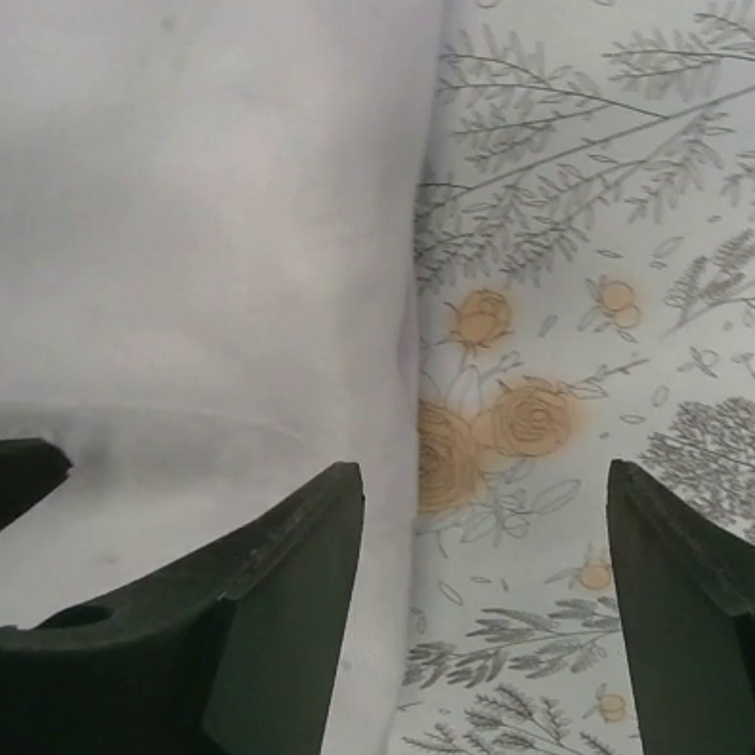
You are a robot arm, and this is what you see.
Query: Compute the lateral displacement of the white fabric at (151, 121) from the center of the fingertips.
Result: 0.081m left.
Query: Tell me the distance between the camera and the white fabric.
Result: Roughly 0.181m.
